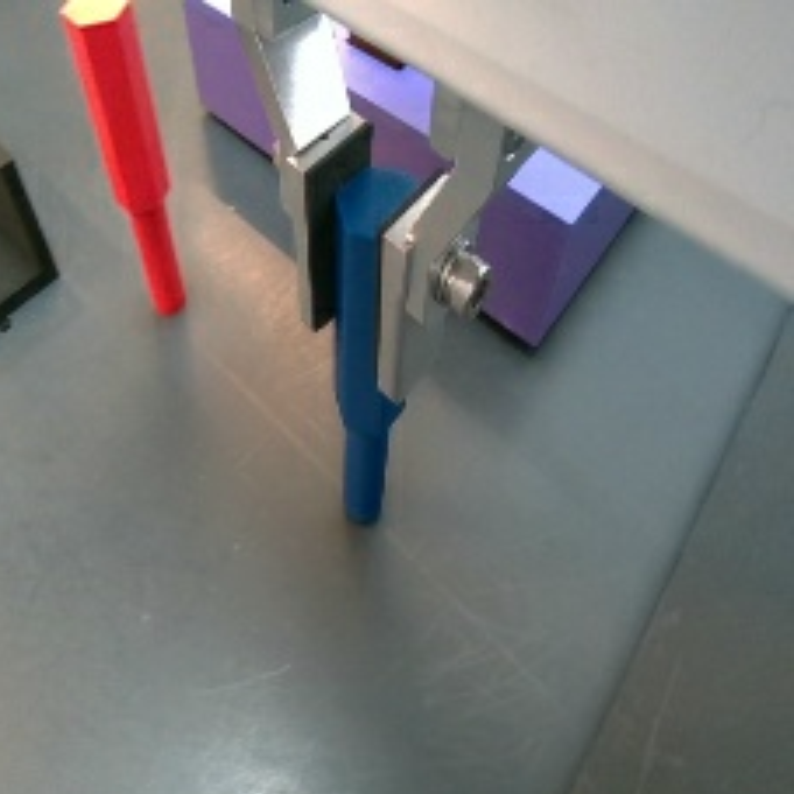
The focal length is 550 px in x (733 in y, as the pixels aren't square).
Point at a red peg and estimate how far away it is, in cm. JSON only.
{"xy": [103, 36], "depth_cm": 17.6}
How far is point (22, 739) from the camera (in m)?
0.173
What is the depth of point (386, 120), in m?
0.234
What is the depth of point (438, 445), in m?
0.221
